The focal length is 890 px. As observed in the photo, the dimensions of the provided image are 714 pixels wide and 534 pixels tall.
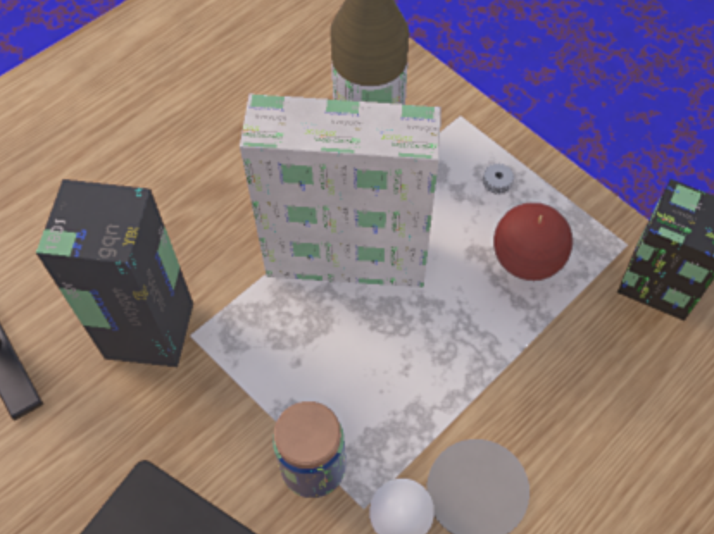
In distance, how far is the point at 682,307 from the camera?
2.897ft

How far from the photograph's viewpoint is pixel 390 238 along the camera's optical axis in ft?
2.768

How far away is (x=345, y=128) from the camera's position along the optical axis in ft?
2.443

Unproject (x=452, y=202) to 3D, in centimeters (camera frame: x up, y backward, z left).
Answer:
(7.2, -97.7, -10.6)

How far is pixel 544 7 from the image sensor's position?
6.587ft

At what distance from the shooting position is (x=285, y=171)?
2.500ft

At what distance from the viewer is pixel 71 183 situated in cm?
73.9

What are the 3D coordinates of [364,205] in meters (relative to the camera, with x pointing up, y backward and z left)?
(0.055, -0.798, -0.007)

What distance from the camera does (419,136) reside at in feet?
2.427

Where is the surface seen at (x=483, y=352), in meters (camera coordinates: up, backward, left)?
(-0.086, -0.888, -0.128)

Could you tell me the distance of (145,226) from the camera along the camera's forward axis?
28.94 inches

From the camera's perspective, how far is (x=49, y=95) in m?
1.054

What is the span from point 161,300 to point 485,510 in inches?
13.78
